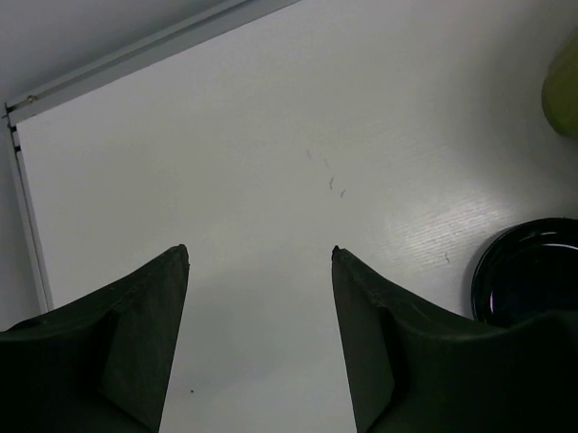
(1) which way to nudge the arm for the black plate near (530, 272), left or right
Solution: Right.
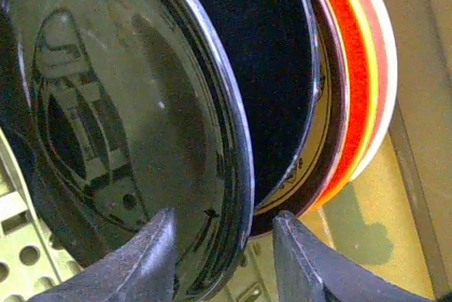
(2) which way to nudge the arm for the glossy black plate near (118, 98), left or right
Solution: Left.
